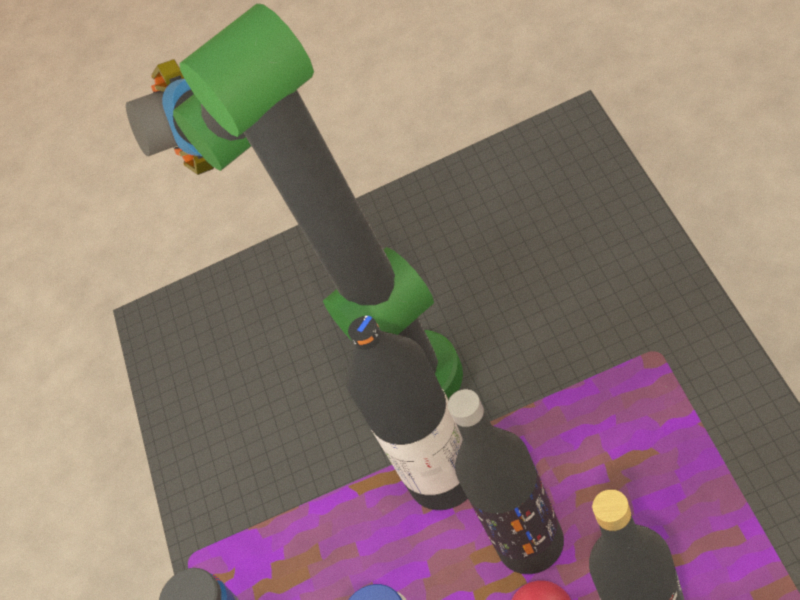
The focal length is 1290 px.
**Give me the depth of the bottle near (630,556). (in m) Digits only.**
1.13

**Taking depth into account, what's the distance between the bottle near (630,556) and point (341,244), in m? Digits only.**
0.44

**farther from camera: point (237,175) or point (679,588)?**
point (237,175)

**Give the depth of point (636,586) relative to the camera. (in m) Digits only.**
1.15

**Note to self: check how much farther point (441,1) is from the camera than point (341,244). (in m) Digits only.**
1.96

